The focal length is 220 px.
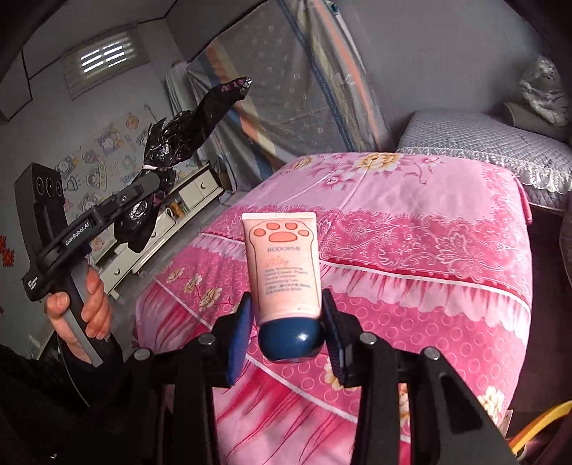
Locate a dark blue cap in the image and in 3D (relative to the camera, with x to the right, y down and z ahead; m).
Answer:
[291, 340], at (0.003, 0.043, 0.092)

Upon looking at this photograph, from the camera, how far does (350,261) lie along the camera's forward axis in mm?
315

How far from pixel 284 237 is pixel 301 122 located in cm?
157.9

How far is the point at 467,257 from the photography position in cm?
21.5

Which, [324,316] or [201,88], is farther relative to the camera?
[201,88]

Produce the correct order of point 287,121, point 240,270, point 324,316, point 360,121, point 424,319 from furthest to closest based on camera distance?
point 287,121, point 360,121, point 240,270, point 424,319, point 324,316

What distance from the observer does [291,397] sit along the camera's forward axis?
0.190 m

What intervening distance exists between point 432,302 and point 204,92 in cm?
232.9

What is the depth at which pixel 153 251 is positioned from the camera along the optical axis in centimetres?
205.4

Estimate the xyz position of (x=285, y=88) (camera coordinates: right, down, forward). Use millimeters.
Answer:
(-3, -1109, 1297)

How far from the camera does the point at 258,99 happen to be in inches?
57.98

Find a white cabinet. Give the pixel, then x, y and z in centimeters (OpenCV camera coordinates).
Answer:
(193,193), at (-107.9, -58.0, 236.6)

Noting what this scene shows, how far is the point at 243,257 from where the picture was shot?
424 millimetres

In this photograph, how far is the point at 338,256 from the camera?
33.2cm

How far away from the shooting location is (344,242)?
349mm

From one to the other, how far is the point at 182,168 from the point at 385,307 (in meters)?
2.683

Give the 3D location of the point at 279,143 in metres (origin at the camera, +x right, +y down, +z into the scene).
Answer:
(-0.057, -0.819, 1.686)

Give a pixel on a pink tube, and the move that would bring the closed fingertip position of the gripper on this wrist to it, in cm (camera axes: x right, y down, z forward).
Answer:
(282, 261), offset (-0.3, -2.7, -1.1)

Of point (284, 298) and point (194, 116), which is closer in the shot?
point (284, 298)

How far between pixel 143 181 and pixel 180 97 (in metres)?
2.601
